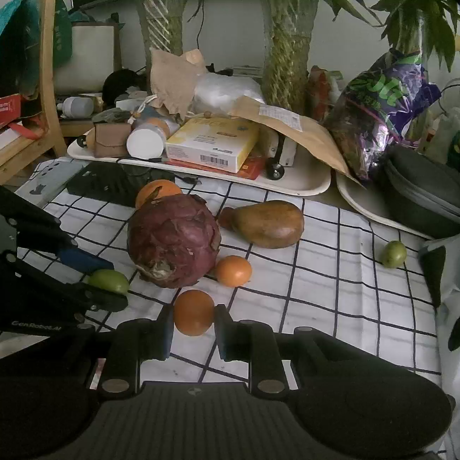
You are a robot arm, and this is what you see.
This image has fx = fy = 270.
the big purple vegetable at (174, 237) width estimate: 73 mm
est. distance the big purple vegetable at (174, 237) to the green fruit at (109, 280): 72 mm
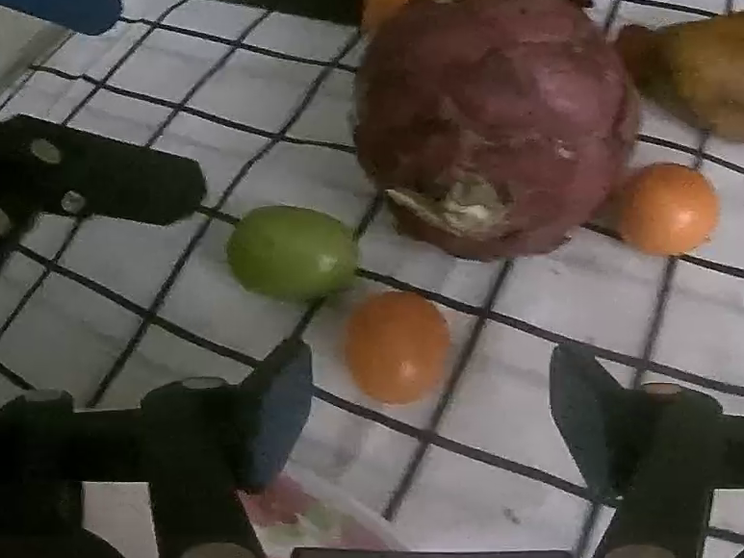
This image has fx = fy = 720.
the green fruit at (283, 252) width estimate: 26 mm
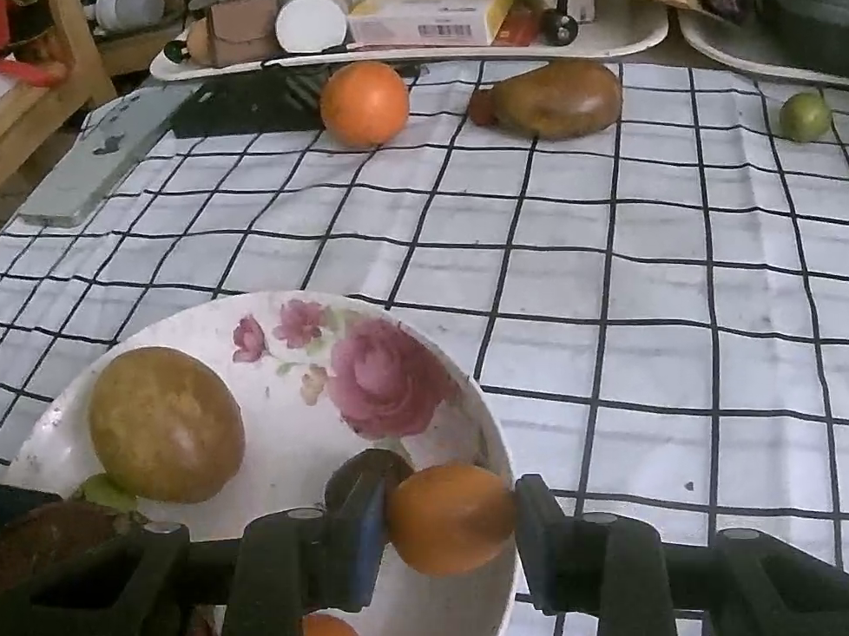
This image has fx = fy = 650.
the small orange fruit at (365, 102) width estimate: 50 mm
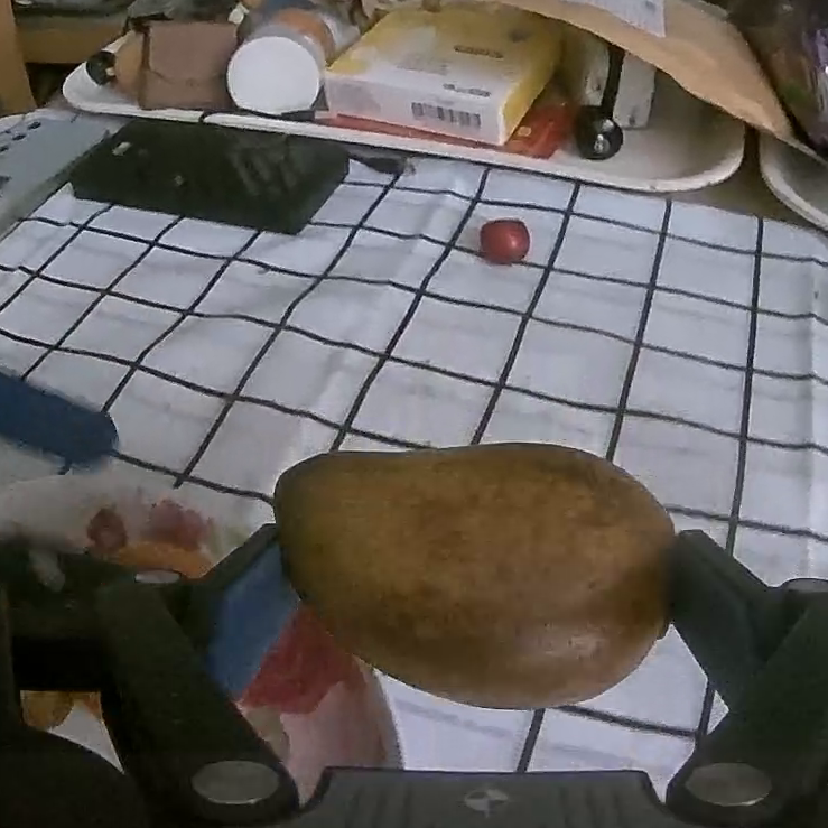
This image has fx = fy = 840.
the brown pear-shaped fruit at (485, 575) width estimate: 42 mm
